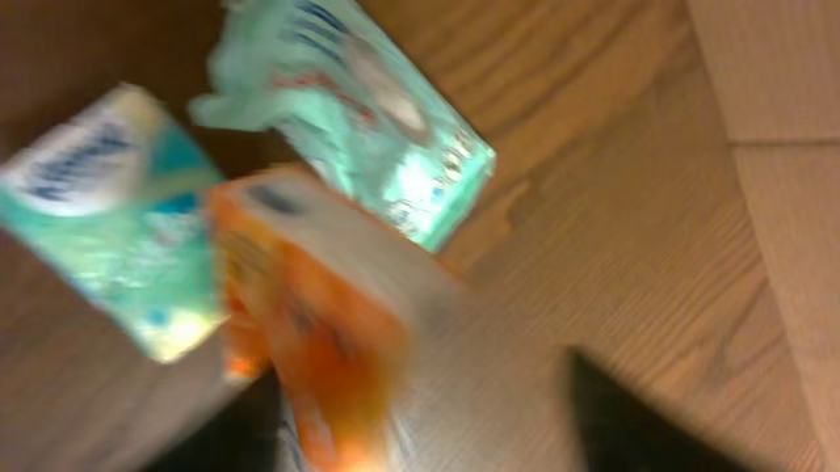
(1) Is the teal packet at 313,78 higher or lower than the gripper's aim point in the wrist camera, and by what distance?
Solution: 0.060 m up
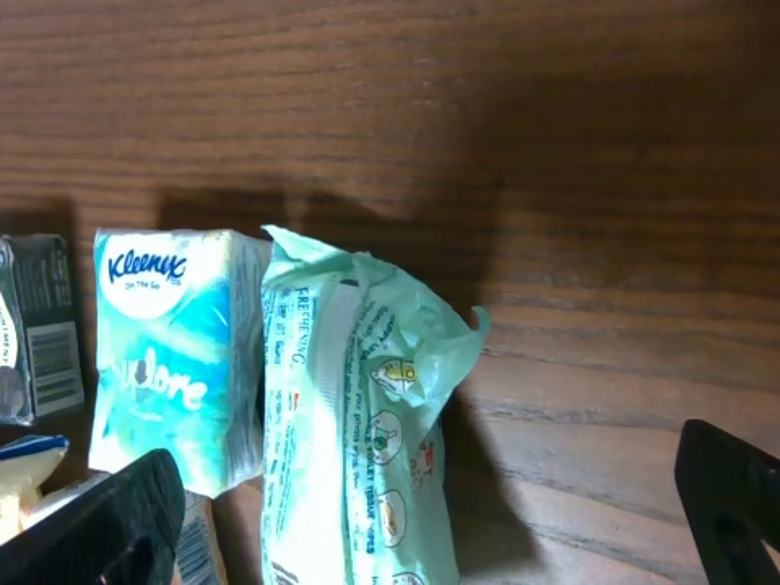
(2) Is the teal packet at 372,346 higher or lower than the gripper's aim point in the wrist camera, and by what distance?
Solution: 0.009 m up
